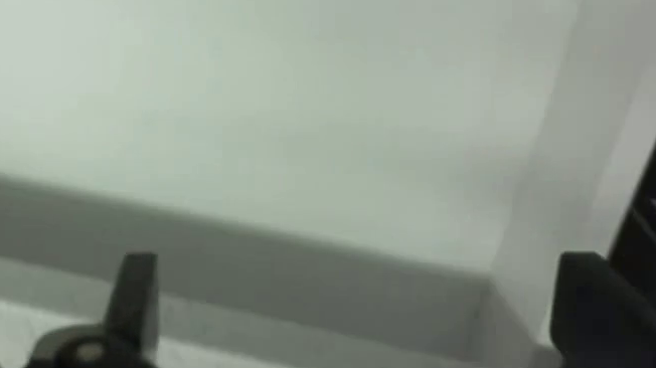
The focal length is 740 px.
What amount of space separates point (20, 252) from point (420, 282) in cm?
23.7

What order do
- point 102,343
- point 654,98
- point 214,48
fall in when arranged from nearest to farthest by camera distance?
point 102,343 → point 654,98 → point 214,48

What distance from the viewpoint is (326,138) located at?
392mm

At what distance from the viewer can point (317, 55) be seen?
1.227ft

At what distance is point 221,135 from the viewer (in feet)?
1.292

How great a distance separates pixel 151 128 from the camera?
0.394 meters

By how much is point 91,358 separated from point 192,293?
0.328 meters

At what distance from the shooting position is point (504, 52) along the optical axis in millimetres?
371

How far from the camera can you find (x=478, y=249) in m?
0.415

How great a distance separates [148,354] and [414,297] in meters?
0.307

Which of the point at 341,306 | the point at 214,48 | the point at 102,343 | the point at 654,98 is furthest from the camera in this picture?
the point at 341,306

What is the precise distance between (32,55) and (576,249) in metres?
0.281

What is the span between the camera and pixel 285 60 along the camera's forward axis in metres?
0.376

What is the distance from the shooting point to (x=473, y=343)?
0.427 meters

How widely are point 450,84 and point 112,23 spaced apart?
0.571ft

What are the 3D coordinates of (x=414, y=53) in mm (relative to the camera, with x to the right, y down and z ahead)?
(41, -64, 372)

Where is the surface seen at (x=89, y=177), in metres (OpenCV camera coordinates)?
(-0.136, -0.004, 0.407)

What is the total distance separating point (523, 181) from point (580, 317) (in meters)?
0.244

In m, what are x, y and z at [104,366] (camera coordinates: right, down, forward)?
(-0.034, 0.028, 0.108)

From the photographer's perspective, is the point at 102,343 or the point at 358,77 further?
the point at 358,77

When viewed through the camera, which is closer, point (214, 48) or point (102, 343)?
point (102, 343)

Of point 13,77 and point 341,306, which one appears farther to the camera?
point 341,306

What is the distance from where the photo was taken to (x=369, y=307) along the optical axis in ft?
1.412
